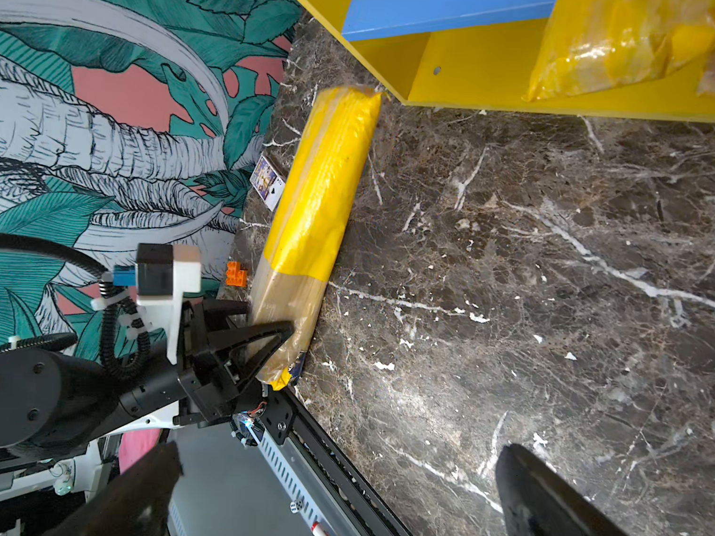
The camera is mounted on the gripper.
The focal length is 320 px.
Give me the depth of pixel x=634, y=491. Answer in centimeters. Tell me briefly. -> It's roughly 26 cm from the lens.
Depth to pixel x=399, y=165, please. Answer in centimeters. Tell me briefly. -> Somewhere near 45 cm.
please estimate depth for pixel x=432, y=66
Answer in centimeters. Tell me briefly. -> About 42 cm from the camera.
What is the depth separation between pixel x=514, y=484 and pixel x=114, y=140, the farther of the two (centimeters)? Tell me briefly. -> 45 cm.
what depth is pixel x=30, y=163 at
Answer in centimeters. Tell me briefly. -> The camera is 47 cm from pixel x=30, y=163.
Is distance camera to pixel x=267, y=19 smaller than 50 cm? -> no
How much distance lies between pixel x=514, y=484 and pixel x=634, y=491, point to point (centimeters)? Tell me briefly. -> 27 cm
